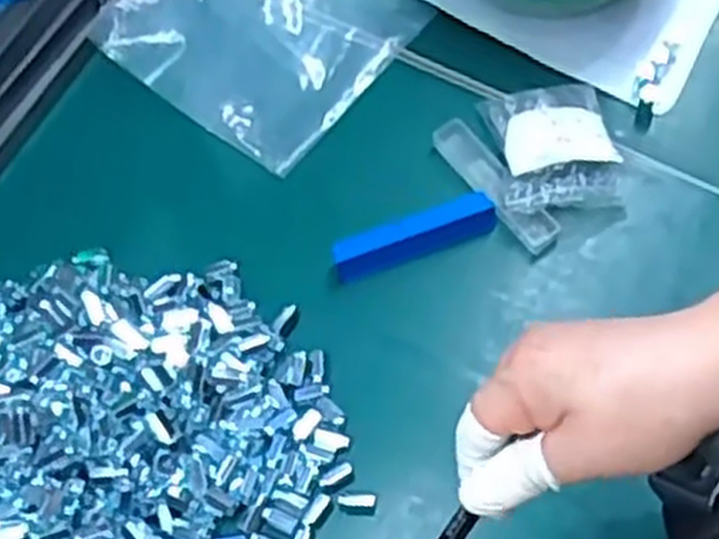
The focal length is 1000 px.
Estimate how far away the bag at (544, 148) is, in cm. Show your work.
Edge pixels: (501, 152), (619, 152)
Real size ≈ 8.1 cm
Apparent size = 619 - 501 = 118 px
Depth = focal length * real size / apparent size = 1000 * 8.1 / 118 = 68.6 cm
